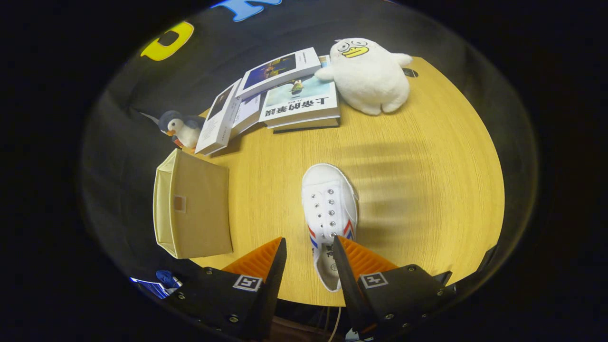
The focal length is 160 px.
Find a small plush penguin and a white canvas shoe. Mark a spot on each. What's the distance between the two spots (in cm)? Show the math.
Small plush penguin: at (180, 128), depth ≈ 37.3 cm
White canvas shoe: at (329, 209), depth ≈ 22.2 cm
Offset across the image ≈ 53.3 cm
Depth offset = 37.3 − 22.2 = 15.1 cm
Total distance = √(offset across the image² + depth offset²) = √(53.3² + 15.1²) = 55.4 cm
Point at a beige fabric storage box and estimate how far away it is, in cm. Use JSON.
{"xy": [192, 209], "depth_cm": 26.3}
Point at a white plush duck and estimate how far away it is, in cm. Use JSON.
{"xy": [368, 73], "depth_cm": 18.9}
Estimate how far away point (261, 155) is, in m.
0.359
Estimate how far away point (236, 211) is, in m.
0.356
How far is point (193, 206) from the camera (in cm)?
26.7
